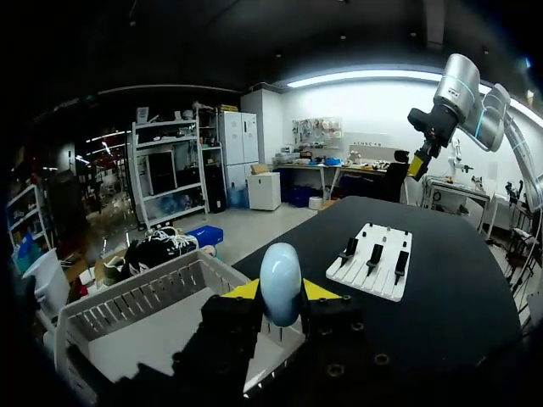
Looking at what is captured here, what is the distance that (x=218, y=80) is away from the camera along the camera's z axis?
280.9 cm

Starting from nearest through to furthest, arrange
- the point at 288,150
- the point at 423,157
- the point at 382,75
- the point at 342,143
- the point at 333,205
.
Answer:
the point at 423,157 < the point at 333,205 < the point at 382,75 < the point at 342,143 < the point at 288,150

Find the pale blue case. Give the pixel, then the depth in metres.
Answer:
(280, 275), 0.093 metres

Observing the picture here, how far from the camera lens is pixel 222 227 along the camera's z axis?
8.050ft

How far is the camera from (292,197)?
3.260 meters

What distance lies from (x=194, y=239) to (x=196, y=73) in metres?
3.432

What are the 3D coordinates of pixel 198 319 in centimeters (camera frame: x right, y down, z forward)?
(-13.7, 17.1, 22.9)

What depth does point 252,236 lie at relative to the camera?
7.094 feet

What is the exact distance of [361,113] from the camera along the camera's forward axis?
107.26 inches

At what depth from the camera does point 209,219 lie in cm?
280.8

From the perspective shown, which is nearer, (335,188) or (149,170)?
(149,170)

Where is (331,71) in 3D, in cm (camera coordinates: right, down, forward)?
(86.9, -261.5, 244.3)

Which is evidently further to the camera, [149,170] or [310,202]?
[310,202]

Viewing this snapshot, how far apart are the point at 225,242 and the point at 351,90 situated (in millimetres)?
3453

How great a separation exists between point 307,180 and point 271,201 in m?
1.142

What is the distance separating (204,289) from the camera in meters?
0.297

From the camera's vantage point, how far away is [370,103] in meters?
2.559

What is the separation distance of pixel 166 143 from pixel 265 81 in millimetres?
2530
